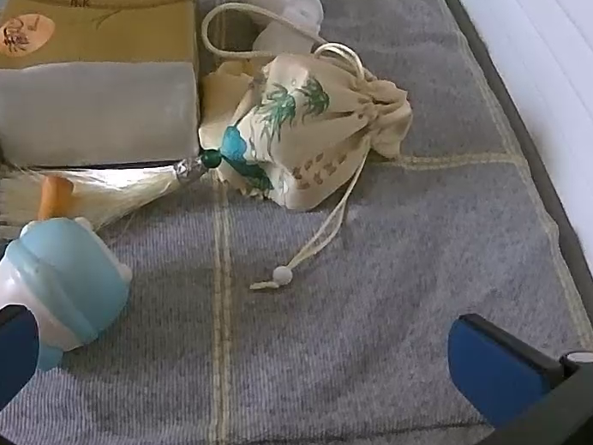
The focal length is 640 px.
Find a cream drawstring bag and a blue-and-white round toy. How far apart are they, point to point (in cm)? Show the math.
Cream drawstring bag: at (293, 127), depth ≈ 25.5 cm
Blue-and-white round toy: at (55, 270), depth ≈ 20.8 cm
Gap in the image plane ≈ 9.7 cm
Depth gap = 25.5 - 20.8 = 4.7 cm
Total distance = √(gap in the image plane² + depth gap²) = √(9.7² + 4.7²) = 10.8 cm
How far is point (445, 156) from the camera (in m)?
0.305
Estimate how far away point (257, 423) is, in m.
0.209
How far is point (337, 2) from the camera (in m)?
0.385
